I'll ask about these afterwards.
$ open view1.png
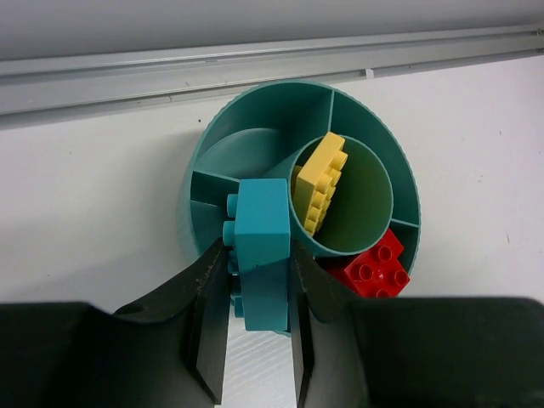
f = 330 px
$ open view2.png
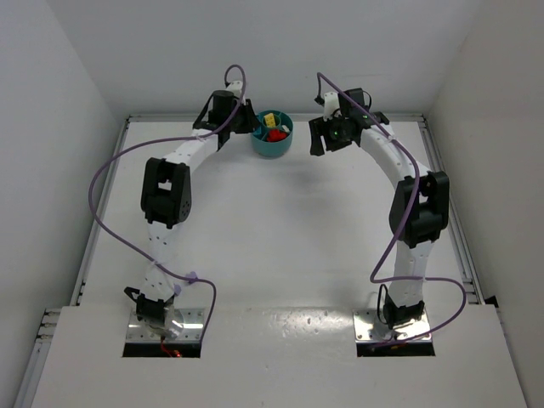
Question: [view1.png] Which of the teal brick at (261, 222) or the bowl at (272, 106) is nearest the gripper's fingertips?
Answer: The teal brick.

